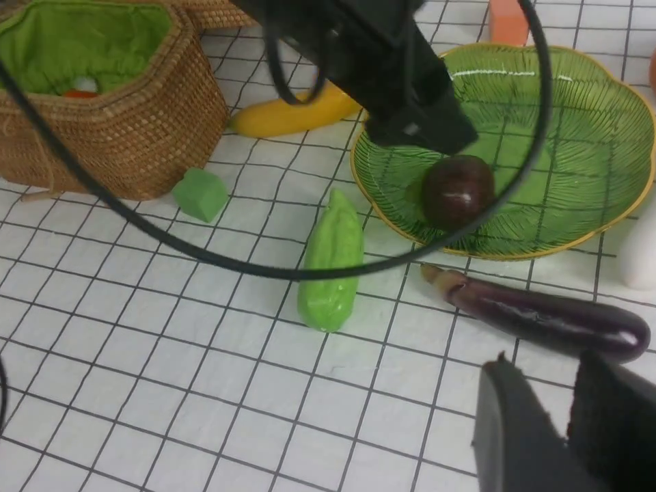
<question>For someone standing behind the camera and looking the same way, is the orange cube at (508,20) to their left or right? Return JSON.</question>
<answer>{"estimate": "right"}</answer>
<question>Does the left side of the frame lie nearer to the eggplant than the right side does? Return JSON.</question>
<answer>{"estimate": "no"}</answer>
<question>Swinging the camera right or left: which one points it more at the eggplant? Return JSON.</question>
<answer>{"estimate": "right"}</answer>
